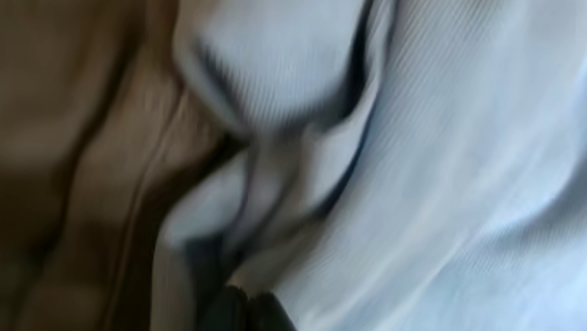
Input: How do the point at (522, 317) and the point at (266, 42) compare, which is closer to the camera?
Output: the point at (266, 42)
Input: I'd like the distance from the camera to the point at (584, 295).
Output: approx. 136 mm
Input: I'd like the distance from the camera to the point at (519, 79).
Output: approx. 127 mm
Input: How far from the point at (35, 141) is the point at (266, 42)?
Output: approx. 64 mm
Input: Give me the depth of the point at (394, 248).
Output: approx. 110 mm
